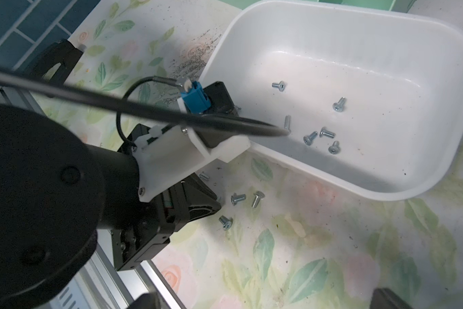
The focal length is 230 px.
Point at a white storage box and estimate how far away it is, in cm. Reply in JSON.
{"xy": [401, 63], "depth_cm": 24.6}
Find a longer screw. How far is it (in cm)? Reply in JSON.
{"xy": [338, 106], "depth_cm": 26.7}
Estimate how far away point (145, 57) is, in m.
0.402
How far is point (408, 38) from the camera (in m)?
0.221
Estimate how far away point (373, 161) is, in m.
0.243
